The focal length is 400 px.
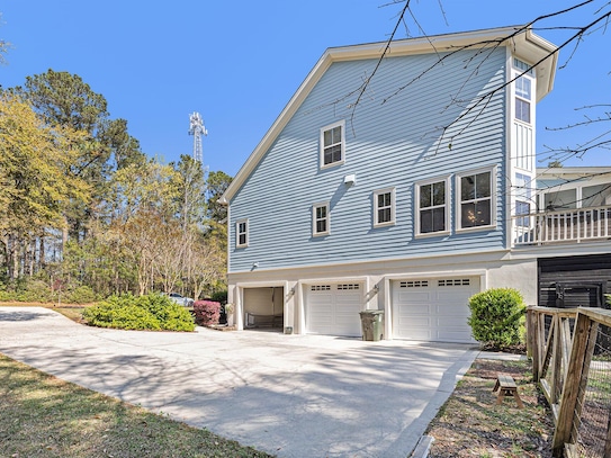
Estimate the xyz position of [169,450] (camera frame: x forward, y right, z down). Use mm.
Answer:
(3480, -1201, 1952)

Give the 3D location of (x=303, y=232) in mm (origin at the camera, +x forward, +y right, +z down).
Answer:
(14631, -97, 122)

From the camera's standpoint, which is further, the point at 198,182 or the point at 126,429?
the point at 198,182

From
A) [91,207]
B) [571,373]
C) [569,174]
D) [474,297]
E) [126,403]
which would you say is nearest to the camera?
[571,373]

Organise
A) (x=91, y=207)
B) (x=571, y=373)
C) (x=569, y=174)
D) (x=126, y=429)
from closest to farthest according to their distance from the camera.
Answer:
1. (x=571, y=373)
2. (x=126, y=429)
3. (x=569, y=174)
4. (x=91, y=207)

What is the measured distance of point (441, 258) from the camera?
11.4 metres

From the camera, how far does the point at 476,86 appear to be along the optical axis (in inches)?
448

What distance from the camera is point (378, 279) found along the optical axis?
1257 centimetres

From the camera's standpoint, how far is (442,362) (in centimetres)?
796

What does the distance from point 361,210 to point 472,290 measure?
161 inches

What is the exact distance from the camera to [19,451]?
3.42m

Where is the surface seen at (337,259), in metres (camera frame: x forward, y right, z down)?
(13.62, 1.05, 1.02)

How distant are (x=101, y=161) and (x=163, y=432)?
3184 centimetres

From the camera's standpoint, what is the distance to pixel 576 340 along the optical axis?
3107mm

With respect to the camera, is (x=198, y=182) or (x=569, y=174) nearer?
(x=569, y=174)

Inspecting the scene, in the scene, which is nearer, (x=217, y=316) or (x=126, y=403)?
(x=126, y=403)

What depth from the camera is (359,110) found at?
44.5 ft

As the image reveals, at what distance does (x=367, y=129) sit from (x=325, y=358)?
784 cm

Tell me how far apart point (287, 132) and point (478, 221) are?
25.8 ft

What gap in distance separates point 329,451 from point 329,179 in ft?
36.8

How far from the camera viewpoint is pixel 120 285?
29040 millimetres

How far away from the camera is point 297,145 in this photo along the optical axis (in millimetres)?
15206

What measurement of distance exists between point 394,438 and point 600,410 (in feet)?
5.57
